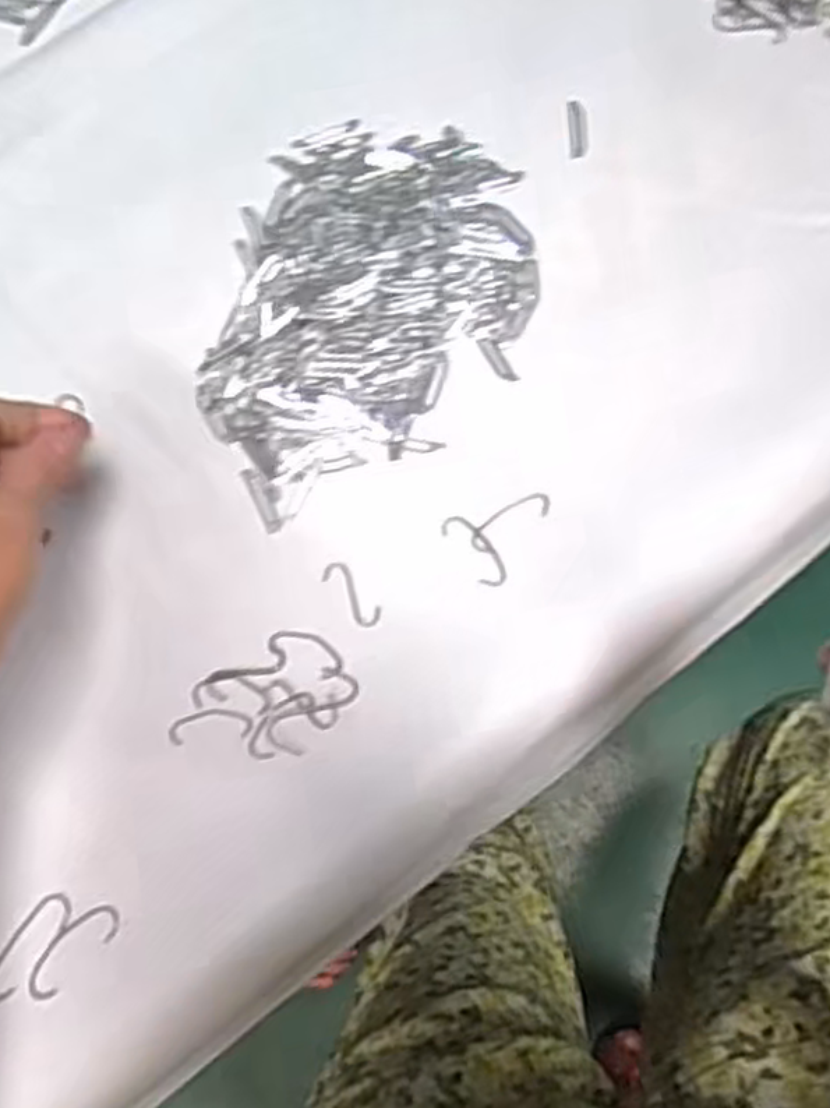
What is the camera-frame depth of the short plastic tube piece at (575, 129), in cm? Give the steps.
Edges: (575, 101), (579, 159)
True size parallel to the image plane ≈ 2.8 cm
Size in pixels = √((579 - 575)² + (159 - 101)²) = 58 px
Focal length ≈ 1030 px
Depth = focal length · true size / size in pixels = 1030 · 2.8 / 58 = 49.7 cm
